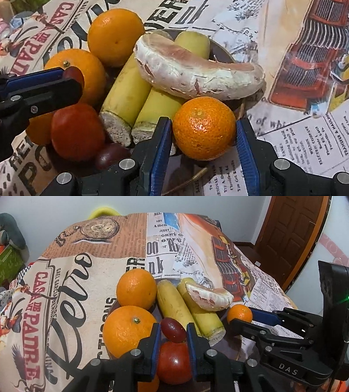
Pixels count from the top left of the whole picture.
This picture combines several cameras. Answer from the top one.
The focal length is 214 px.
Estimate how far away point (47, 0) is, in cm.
108.9
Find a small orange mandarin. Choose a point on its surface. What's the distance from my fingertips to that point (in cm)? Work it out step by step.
Where the fingertips would meet: at (203, 131), depth ≈ 12.9 cm
Small orange mandarin: at (204, 126), depth ≈ 10.7 cm
Forward = object depth - fingertip depth = 10.7 - 12.9 = -2.2 cm
Right of the fingertips ≈ 0.0 cm
Down from the fingertips ≈ -0.9 cm
Total distance = √(forward² + right² + down²) = √((-2.2)² + 0.0² + (-0.9)²) = 2.4 cm
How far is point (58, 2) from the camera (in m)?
0.369
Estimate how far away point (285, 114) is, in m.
0.160
